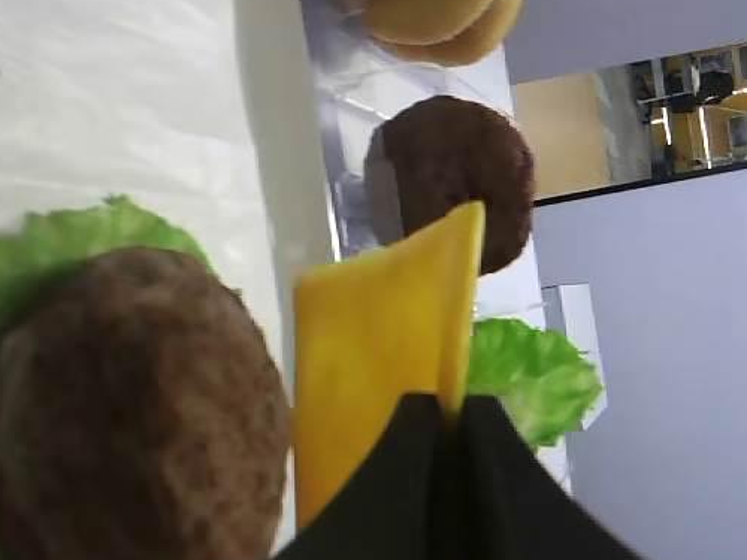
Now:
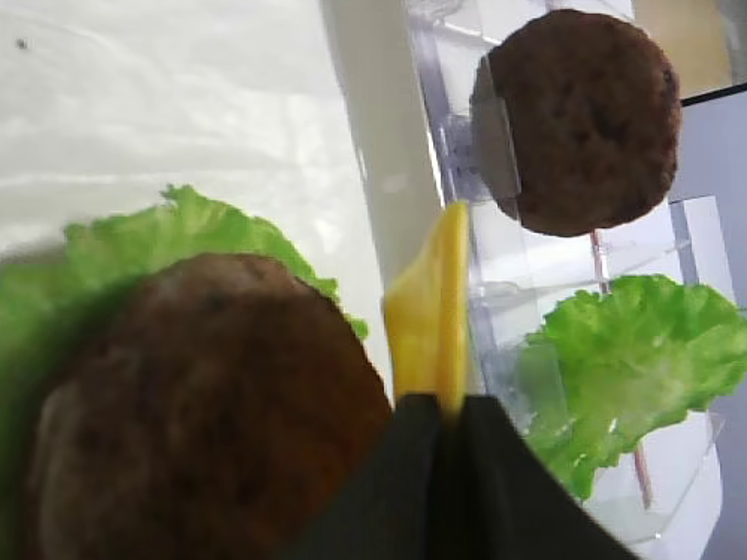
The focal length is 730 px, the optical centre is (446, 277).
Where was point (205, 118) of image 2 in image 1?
[136, 148]
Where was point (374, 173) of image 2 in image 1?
[276, 212]
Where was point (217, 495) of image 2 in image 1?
[137, 427]
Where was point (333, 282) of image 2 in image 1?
[239, 291]
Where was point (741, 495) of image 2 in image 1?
out of view
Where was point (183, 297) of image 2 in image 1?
[122, 272]
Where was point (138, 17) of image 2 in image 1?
[89, 61]
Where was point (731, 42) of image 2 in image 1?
[611, 150]
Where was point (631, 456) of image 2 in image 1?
hidden
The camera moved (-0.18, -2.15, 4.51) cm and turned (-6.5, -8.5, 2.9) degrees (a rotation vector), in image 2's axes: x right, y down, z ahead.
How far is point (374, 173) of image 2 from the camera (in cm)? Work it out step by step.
In image 1: (276, 212)
Lens distortion: small
With the camera's turn undone = (276, 212) rotated by (6.5, 8.5, -2.9) degrees = (380, 136)
Parallax in y = 136 - 173 = -37 px
Pixels from centre = 136 - 277 = -141 px
Depth = (focal length × move down - pixels from centre × move ahead) / parallax = (730 × (-2.15) - (-141) × 4.51) / (-37) = (-1569.5 - (-635.91)) / (-37) = -933.59 / (-37) = 25.2 cm
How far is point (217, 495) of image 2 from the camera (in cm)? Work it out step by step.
In image 1: (137, 427)
Lens distortion: small
With the camera's turn undone = (137, 427) rotated by (6.5, 8.5, -2.9) degrees = (267, 349)
Parallax in y = 349 - 495 = -146 px
Pixels from centre = 349 - 277 = 72 px
Depth = (focal length × move down - pixels from centre × move ahead) / parallax = (730 × (-2.15) - 72 × 4.51) / (-146) = (-1569.5 - 324.72) / (-146) = -1894.22 / (-146) = 13.0 cm
